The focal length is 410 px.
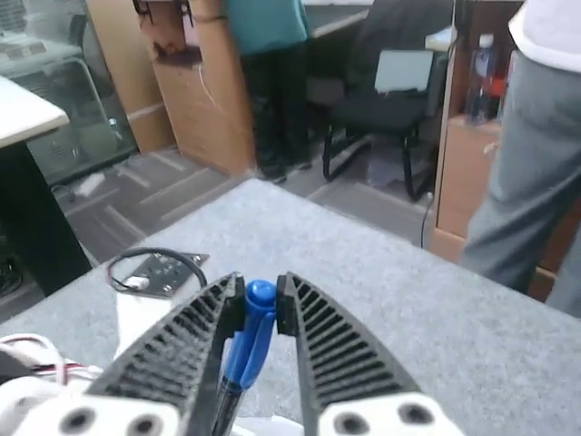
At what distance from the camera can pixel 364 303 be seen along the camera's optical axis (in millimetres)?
515

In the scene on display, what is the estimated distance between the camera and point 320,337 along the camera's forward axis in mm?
99

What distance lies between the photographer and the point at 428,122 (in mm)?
1770

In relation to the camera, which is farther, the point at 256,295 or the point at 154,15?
the point at 154,15

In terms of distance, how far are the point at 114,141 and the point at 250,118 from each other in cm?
87.9

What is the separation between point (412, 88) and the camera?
5.566 feet

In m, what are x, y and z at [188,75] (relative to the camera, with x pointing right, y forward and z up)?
(-0.469, 1.984, 0.660)

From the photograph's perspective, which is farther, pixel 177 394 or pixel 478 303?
pixel 478 303

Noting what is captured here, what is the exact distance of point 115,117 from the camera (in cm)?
232.4

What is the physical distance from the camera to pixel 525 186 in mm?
742

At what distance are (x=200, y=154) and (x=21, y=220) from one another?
1.165m

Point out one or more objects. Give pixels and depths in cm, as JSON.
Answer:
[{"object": "blue pen", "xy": [243, 343], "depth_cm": 13.1}]

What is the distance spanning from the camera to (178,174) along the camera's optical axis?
2248mm

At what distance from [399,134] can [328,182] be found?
44.9 centimetres

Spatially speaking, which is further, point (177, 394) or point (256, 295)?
point (256, 295)

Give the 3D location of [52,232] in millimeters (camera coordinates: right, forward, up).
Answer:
(-740, 1309, -63)

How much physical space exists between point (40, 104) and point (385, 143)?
1.524m

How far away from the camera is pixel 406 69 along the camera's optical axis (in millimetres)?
1680
